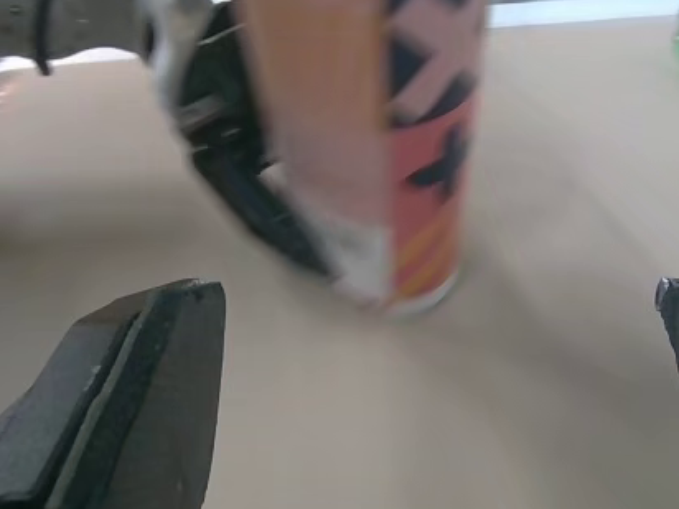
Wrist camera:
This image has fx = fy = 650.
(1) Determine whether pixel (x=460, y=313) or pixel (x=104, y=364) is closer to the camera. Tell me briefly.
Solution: pixel (x=104, y=364)
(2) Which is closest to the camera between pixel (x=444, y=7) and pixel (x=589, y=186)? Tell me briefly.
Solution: Closer: pixel (x=444, y=7)
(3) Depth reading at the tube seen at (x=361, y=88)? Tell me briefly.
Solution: Estimated at 17.5cm.
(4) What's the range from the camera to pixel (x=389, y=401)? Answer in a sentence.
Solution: It's 21.6cm away.
